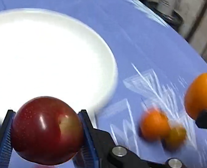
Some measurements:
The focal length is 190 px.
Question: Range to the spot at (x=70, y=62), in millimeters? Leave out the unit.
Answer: 316

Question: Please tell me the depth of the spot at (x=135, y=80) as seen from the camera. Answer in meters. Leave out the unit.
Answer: 0.343

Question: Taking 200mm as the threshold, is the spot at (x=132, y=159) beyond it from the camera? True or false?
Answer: false

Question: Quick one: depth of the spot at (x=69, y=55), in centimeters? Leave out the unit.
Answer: 32.5

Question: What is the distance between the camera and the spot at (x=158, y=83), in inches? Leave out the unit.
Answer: 14.1

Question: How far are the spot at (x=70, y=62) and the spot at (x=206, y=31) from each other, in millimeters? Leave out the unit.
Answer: 1170

